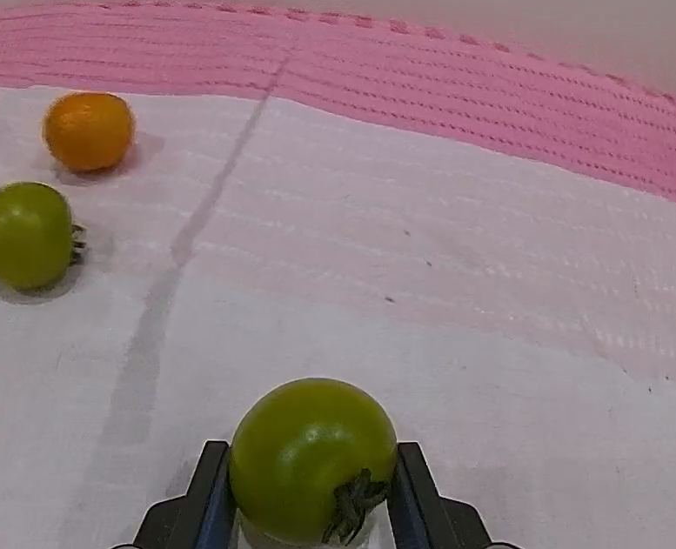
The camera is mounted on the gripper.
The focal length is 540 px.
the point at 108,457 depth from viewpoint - 12.8 cm
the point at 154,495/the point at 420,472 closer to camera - the point at 420,472
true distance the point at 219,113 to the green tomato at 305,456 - 19.9 cm
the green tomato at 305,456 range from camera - 9.8 cm
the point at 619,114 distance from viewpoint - 32.7 cm
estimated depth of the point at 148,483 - 12.5 cm
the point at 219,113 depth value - 25.2 cm
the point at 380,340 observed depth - 16.8 cm
